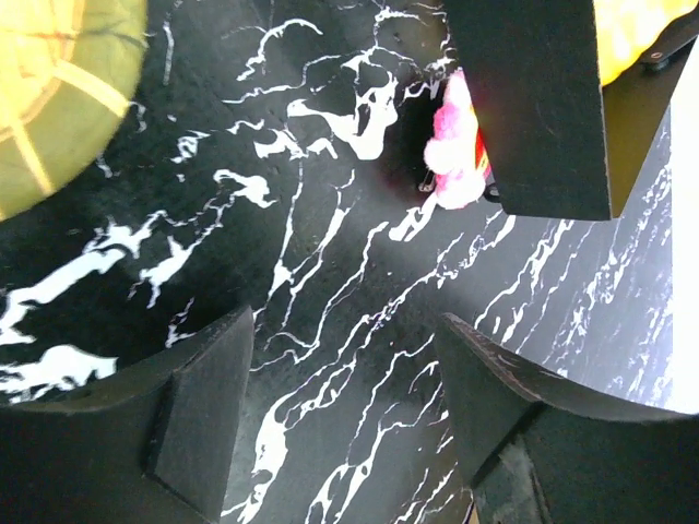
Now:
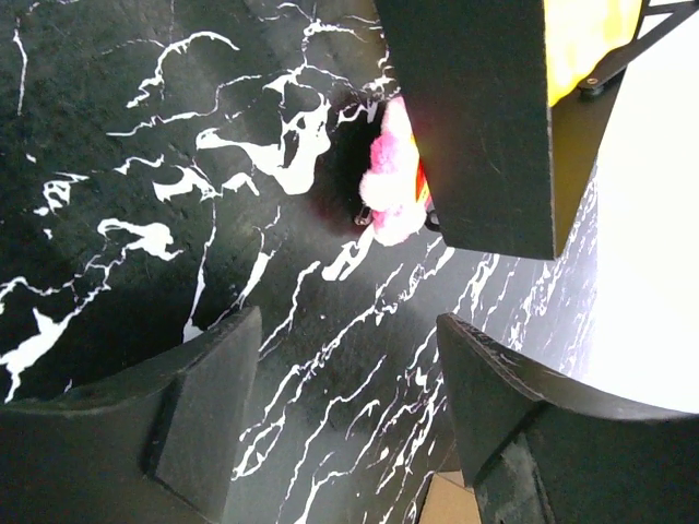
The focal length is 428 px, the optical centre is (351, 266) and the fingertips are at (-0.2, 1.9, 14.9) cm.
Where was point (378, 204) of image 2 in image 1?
[441, 168]
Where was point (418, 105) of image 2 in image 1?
[476, 75]
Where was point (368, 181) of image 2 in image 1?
[431, 147]
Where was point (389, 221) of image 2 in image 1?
[450, 184]
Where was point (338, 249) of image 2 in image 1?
[403, 213]
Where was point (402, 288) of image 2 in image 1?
[462, 257]
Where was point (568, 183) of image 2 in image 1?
[627, 153]
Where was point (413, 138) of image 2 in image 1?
[472, 108]
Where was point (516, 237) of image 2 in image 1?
[569, 197]
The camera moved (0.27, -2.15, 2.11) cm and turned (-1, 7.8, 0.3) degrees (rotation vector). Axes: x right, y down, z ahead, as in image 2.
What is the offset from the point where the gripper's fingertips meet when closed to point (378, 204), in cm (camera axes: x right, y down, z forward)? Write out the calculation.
Same point in image 1: (441, 168)
Lens distortion: small
Corrected for the turn = (441, 168) rotated by (1, -7.8, -0.3) degrees = (381, 162)
Parallax in y = 162 - 204 = -42 px
Pixels from centre = 162 - 266 = -104 px
Depth = (focal length · move down - pixels from centre · move ahead) / parallax = (428 · (-2.15) - (-104) · 2.11) / (-42) = (-920.2 - (-219.44)) / (-42) = -700.76 / (-42) = 16.7 cm
Right of the camera = (x - centre x) · depth / focal length = (378 - 351) · 16.7 / 428 = 1.1 cm
Down from the camera = (y - centre y) · depth / focal length = (204 - 266) · 16.7 / 428 = -2.4 cm
From the fingertips = (right, down, depth) - fingertips = (1.1, -2.4, 16.7) - (-0.2, 1.9, 14.9) = (1.3, -4.3, 1.8) cm
Would closing now pinch that exact spot? no
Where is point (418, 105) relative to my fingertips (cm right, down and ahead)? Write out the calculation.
Same point in image 1: (476, 75)
Lens distortion: small
Corrected for the turn = (476, 75) rotated by (1, -7.8, -0.3) degrees = (415, 71)
Parallax in y = 71 - 105 = -34 px
Pixels from centre = 71 - 266 = -195 px
Depth = (focal length · move down - pixels from centre · move ahead) / parallax = (428 · (-2.15) - (-195) · 2.11) / (-34) = (-920.2 - (-411.45)) / (-34) = -508.75 / (-34) = 15.0 cm
Right of the camera = (x - centre x) · depth / focal length = (418 - 351) · 15.0 / 428 = 2.3 cm
Down from the camera = (y - centre y) · depth / focal length = (105 - 266) · 15.0 / 428 = -5.6 cm
From the fingertips = (right, down, depth) - fingertips = (2.3, -5.6, 15.0) - (-0.2, 1.9, 14.9) = (2.5, -7.5, 0.1) cm
Would closing now pinch that exact spot? no
